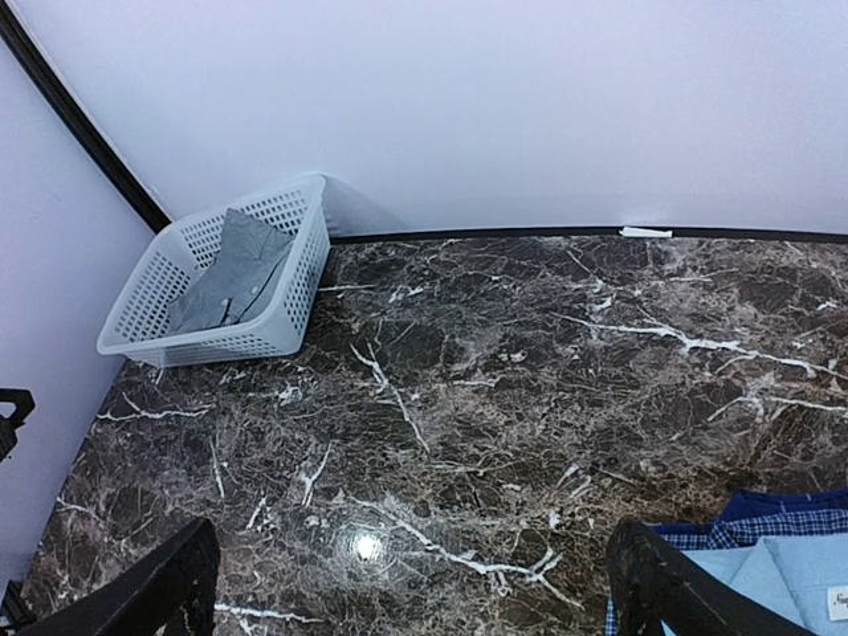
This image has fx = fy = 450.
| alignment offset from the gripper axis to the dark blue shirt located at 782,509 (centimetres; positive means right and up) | [27, -14] |
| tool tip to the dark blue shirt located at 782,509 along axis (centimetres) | 9 |
